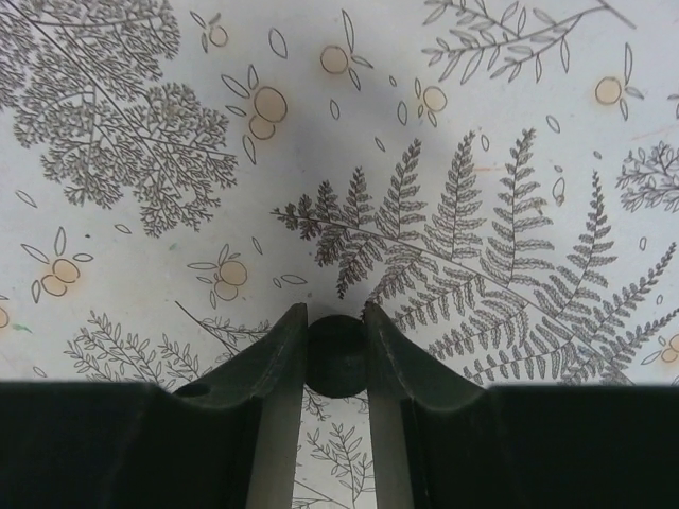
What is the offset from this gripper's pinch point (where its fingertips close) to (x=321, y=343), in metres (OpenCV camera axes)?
(-0.005, 0.012, 0.004)

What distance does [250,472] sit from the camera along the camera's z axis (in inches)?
2.39

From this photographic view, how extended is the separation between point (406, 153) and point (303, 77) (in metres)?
0.040

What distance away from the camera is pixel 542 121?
0.135 meters

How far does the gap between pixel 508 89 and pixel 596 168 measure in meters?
0.042

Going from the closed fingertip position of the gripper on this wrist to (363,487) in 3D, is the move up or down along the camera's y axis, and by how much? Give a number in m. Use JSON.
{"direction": "down", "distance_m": 0.085}

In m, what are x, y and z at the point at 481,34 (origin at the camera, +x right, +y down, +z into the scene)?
(0.043, -0.068, 0.126)

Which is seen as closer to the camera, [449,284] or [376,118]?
[376,118]

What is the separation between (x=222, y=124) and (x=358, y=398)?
4.58 inches

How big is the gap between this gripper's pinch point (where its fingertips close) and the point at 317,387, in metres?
0.031

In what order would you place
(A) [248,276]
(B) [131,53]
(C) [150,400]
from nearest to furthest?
(C) [150,400], (B) [131,53], (A) [248,276]

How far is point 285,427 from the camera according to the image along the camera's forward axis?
0.298ft

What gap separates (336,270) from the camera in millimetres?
152

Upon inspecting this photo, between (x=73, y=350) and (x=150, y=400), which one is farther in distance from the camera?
(x=73, y=350)

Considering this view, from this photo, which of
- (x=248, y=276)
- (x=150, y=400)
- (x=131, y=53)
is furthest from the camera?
(x=248, y=276)

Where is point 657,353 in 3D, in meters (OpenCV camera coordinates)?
(0.128, 0.038, 0.166)

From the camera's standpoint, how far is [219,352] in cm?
16.3

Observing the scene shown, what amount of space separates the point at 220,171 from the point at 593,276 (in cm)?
14.0

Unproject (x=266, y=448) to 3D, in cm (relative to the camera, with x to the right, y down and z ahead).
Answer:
(-1.2, 3.1, 6.8)

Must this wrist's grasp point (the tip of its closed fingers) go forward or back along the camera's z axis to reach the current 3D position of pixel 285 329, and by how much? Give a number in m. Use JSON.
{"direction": "back", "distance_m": 0.035}

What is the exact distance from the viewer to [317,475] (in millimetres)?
185

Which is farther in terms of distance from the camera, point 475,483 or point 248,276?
point 248,276

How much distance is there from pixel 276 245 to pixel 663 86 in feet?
0.448

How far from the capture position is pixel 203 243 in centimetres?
14.7

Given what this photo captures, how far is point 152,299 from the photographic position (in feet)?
0.506

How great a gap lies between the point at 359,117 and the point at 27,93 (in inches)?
4.11

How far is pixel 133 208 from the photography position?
0.467 feet
